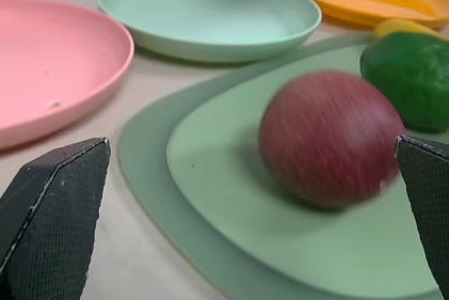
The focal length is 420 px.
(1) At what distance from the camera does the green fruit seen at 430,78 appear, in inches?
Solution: Roughly 9.1 in
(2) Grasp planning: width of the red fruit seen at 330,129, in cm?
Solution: Roughly 5.7 cm
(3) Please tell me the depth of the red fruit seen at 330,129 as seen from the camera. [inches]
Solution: Roughly 6.6 in
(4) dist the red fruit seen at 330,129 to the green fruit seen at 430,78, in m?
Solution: Roughly 0.100 m
